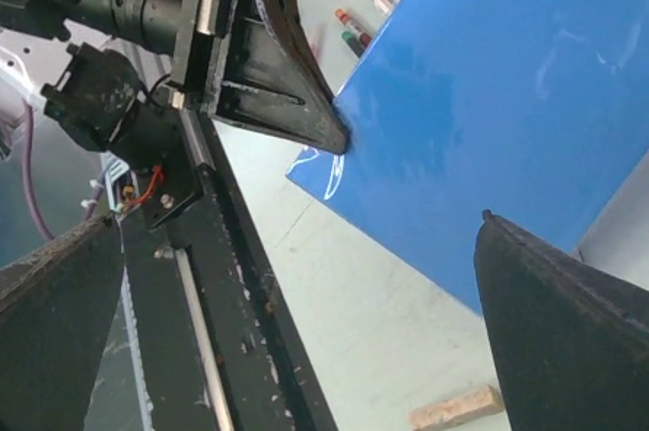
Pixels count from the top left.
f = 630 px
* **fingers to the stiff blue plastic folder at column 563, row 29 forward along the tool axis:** 17 centimeters
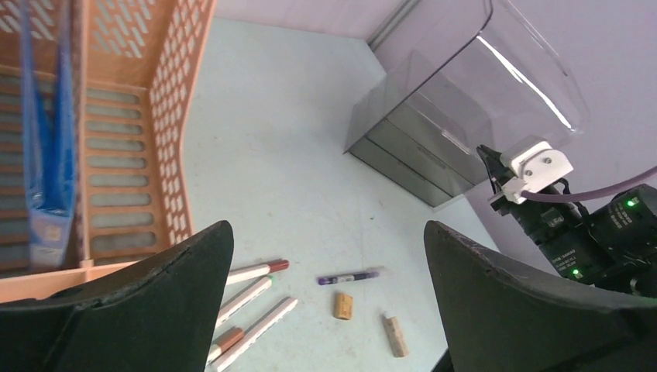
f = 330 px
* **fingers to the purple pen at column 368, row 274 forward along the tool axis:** 14 centimeters
